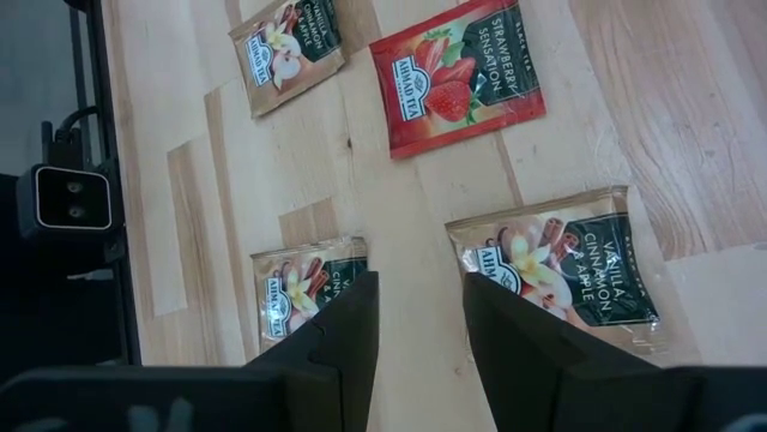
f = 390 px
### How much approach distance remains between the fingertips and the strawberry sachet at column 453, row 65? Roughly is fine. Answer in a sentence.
For the fingertips to be even with the strawberry sachet at column 453, row 65, the arm must advance 11 centimeters.

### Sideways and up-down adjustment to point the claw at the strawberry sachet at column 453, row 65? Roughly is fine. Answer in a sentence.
The sideways and vertical offset from the gripper's axis to the strawberry sachet at column 453, row 65 is 2 centimeters right and 6 centimeters up.

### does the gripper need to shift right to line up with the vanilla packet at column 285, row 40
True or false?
false

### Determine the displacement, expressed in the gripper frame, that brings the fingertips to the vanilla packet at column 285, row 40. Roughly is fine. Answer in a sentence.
The hand-frame displacement from the fingertips to the vanilla packet at column 285, row 40 is 7 centimeters left, 7 centimeters up and 16 centimeters forward.

